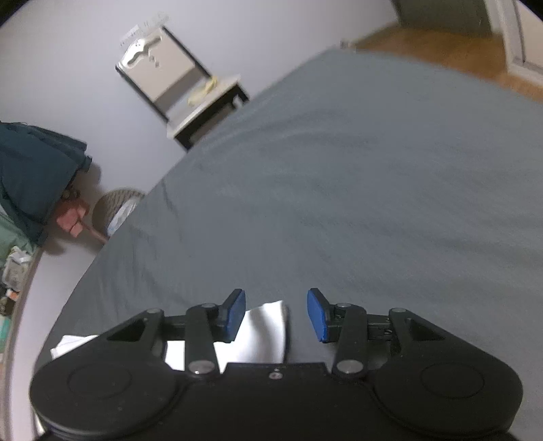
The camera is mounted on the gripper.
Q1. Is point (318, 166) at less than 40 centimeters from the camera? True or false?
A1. true

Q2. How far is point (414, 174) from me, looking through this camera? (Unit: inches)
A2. 7.2 inches

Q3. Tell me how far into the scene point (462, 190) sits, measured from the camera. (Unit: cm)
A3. 15.3 centimeters

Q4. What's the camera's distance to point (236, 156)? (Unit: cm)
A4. 35.8 centimeters

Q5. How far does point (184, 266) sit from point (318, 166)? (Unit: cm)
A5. 18.7 centimeters

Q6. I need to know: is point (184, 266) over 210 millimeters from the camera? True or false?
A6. true

